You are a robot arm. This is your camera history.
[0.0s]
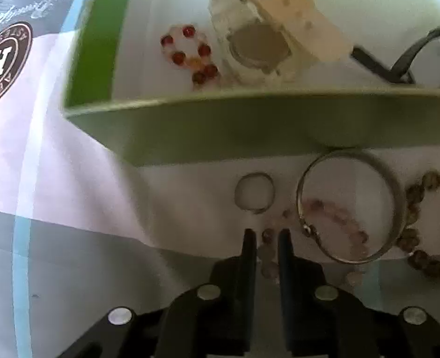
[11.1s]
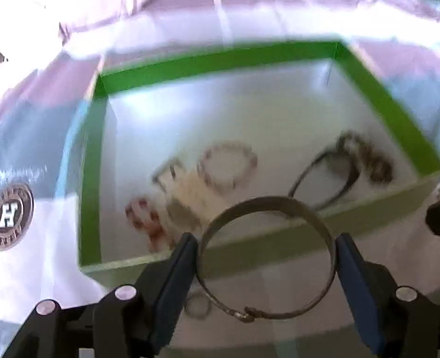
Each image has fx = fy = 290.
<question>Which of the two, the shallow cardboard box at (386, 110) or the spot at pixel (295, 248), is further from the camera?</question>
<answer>The shallow cardboard box at (386, 110).</answer>
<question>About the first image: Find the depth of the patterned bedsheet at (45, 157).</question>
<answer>Approx. 15.4 cm.</answer>
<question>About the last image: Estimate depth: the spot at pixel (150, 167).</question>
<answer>Approx. 28.0 cm.</answer>
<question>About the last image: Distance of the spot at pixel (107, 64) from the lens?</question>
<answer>Approx. 39.7 cm.</answer>
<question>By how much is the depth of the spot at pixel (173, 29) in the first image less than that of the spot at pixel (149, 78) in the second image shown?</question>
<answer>12.1 cm.</answer>
